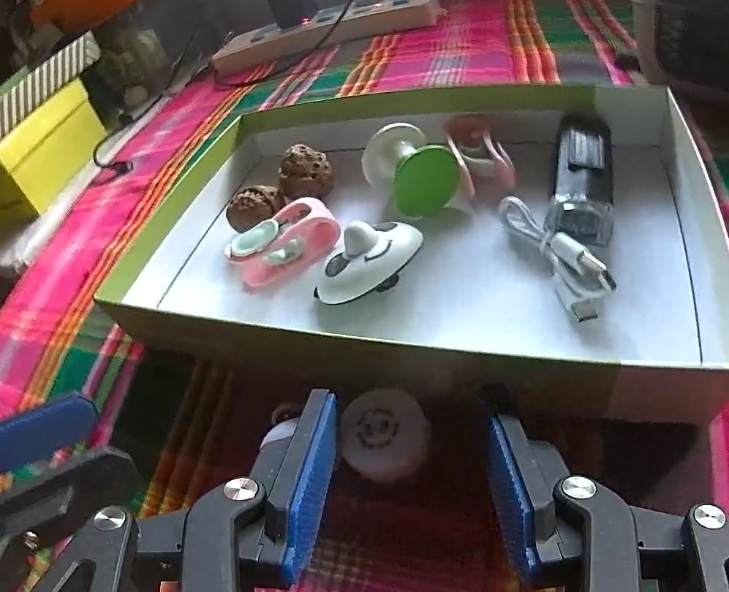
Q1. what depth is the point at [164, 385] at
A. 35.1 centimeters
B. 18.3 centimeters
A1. B.

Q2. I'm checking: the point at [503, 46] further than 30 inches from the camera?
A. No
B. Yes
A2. A.

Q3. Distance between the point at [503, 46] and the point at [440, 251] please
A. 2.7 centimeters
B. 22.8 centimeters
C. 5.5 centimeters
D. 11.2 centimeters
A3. B.

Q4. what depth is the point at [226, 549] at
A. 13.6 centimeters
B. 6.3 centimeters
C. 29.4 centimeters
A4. B.

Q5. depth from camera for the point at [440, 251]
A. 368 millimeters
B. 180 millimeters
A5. B.

